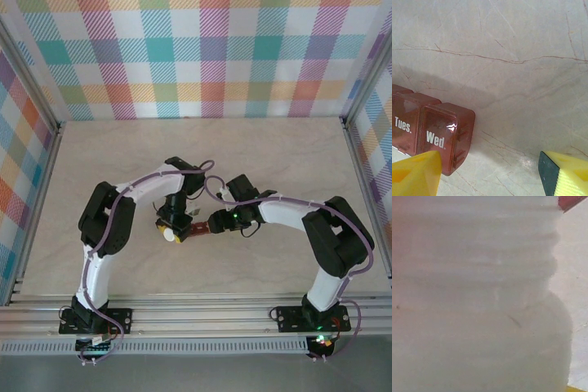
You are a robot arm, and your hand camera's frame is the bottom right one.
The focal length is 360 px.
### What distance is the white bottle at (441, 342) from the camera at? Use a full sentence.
From the lens, the white bottle at (441, 342) is about 1.9 in away.

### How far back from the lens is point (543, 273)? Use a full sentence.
Relative to the camera, point (543, 273) sits at a depth of 2.3 in.

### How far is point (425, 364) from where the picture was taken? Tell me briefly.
The range from the camera to point (425, 364) is 1.9 in.

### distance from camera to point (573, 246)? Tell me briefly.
The distance from the camera to point (573, 246) is 4.8 in.

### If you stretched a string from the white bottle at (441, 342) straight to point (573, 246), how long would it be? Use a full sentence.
distance from the white bottle at (441, 342) to point (573, 246) is roughly 3.3 in

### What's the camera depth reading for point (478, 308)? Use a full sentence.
Relative to the camera, point (478, 308) sits at a depth of 2.1 in.

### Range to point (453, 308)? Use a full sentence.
As far as I can tell, point (453, 308) is 2.0 in from the camera.

